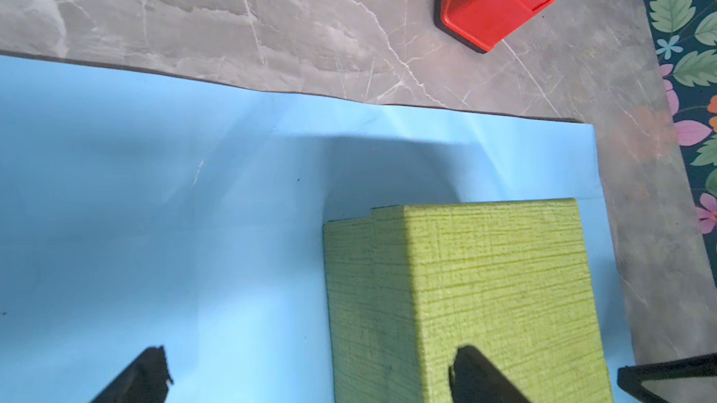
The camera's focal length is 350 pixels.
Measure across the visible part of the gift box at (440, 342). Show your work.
Real size ≈ 14.5 cm
Endpoints: (333, 351), (600, 331)
Size in pixels = √((600 − 333)² + (351 − 331)²) = 268 px
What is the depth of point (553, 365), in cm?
16.9
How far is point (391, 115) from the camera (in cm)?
25.0
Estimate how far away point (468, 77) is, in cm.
30.0
